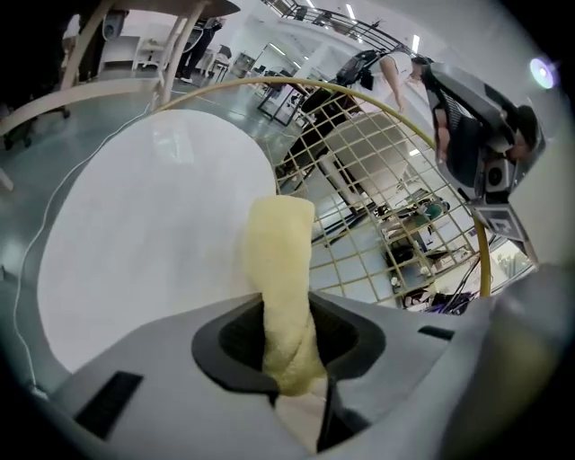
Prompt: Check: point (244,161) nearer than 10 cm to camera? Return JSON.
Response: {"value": false}

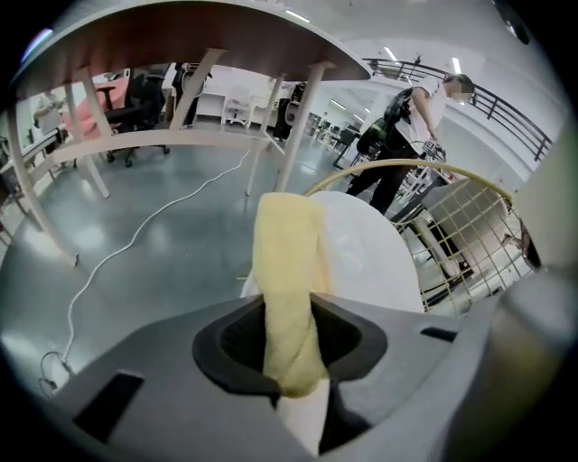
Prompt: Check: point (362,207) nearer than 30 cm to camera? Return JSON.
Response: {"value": true}

